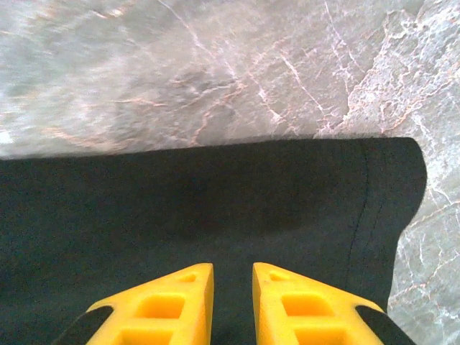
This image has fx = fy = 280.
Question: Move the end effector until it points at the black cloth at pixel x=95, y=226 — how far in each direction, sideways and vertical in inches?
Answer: 2.2 left, 0.2 up

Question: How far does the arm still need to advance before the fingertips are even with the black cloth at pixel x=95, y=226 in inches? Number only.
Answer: 0.8

